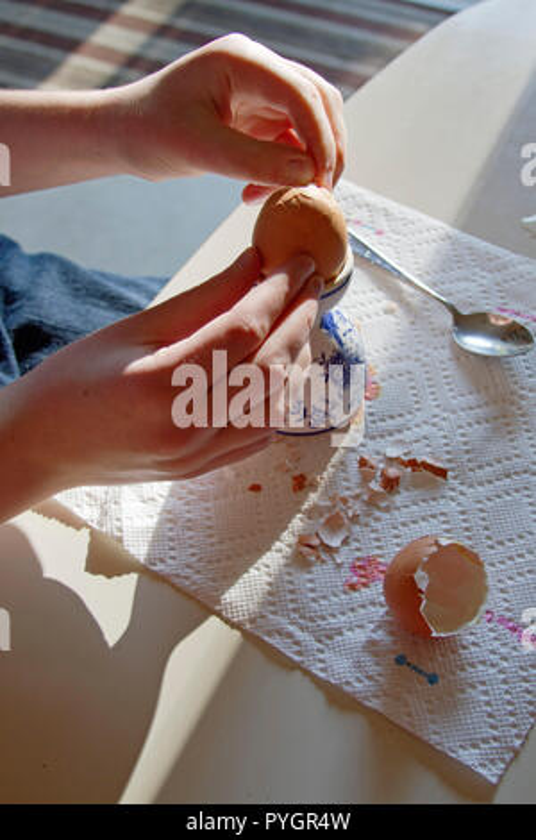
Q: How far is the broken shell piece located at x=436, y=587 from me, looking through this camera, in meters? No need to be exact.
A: 0.51 m.
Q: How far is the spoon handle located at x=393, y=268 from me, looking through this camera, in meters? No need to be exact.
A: 0.63 m.
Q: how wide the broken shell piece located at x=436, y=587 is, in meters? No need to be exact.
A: 0.04 m.
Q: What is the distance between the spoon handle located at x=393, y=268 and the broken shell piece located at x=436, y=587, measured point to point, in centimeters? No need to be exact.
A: 19 cm.
